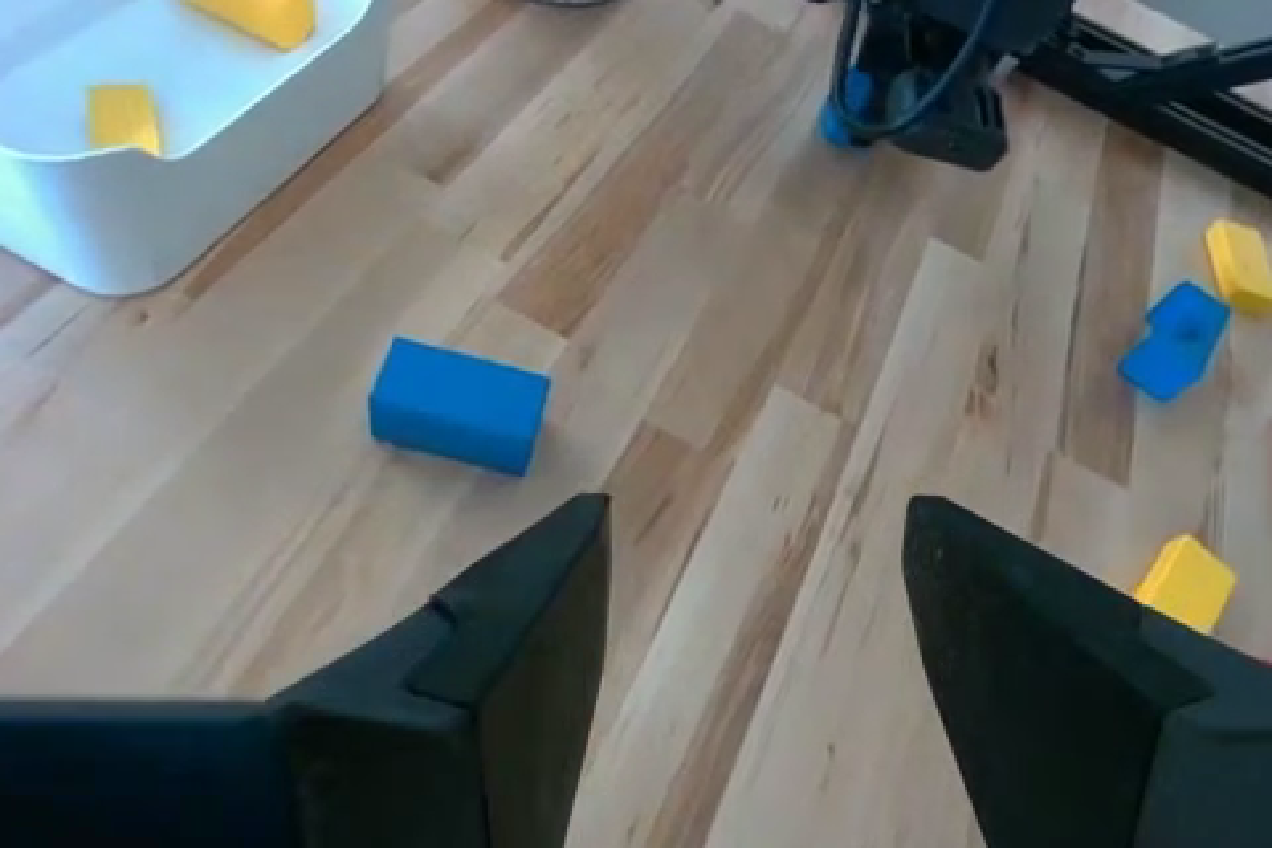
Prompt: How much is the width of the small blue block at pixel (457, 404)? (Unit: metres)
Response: 0.038 m, roughly.

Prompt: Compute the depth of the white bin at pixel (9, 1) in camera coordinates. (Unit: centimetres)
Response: It's roughly 36.8 cm from the lens.

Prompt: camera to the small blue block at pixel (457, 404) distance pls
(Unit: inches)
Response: Maybe 12.4 in.

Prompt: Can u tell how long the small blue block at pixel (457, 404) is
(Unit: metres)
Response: Probably 0.061 m.

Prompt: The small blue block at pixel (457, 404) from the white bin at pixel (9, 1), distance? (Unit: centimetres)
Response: Approximately 27.8 cm.

